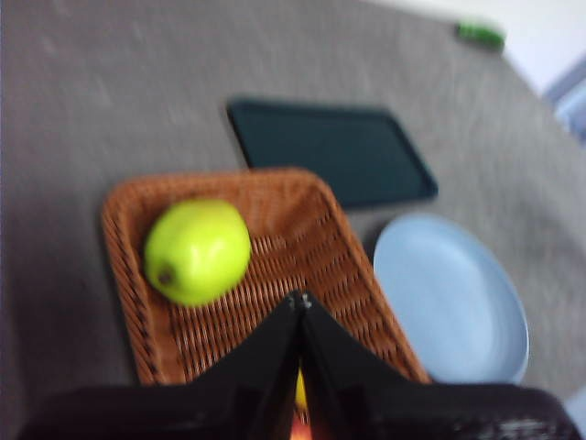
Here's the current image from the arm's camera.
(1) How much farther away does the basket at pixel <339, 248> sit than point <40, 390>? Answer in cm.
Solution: 9.9 centimetres
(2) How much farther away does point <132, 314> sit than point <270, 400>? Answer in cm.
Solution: 17.4 centimetres
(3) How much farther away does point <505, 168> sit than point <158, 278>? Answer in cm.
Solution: 41.9 centimetres
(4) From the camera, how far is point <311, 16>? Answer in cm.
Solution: 69.5 centimetres
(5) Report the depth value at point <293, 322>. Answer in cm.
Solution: 10.8 centimetres
